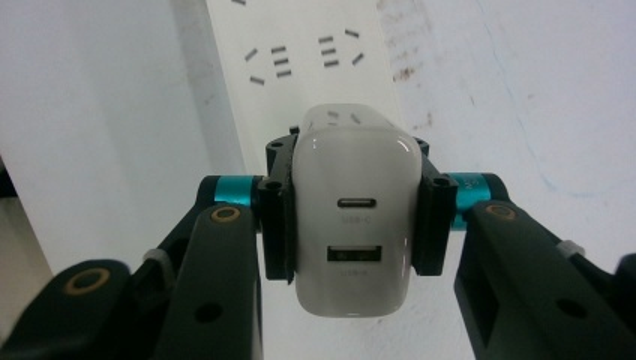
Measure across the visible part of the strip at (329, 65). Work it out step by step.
Actual size: about 8.5 cm
Edges: (226, 89), (386, 52)
Size in pixels = sqrt((386 - 226)^2 + (89 - 52)^2) = 164 px
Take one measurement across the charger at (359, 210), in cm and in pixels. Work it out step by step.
Actual size: about 3.2 cm
Edges: (297, 210), (414, 210)
Size in pixels = 414 - 297 = 117 px
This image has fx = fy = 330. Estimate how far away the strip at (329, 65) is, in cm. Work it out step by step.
Distance from the camera = focal length * actual size / size in pixels = 330 * 8.5 / 164 = 17.1 cm
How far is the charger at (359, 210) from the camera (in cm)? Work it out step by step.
Distance from the camera = focal length * actual size / size in pixels = 330 * 3.2 / 117 = 9.0 cm
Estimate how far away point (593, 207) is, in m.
0.212
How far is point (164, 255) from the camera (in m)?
0.071
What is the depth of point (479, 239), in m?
0.070
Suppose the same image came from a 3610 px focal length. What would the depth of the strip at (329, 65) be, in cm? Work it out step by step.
Distance from the camera = focal length * actual size / size in pixels = 3610 * 8.5 / 164 = 187.1 cm
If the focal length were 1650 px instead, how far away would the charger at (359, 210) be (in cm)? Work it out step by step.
Distance from the camera = focal length * actual size / size in pixels = 1650 * 3.2 / 117 = 45.1 cm
